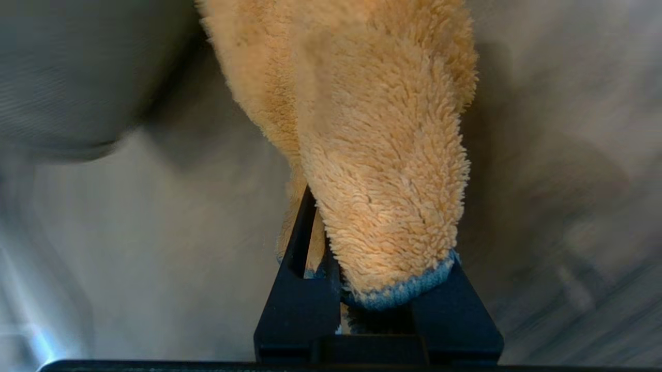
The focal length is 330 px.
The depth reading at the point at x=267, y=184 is 263 millimetres.
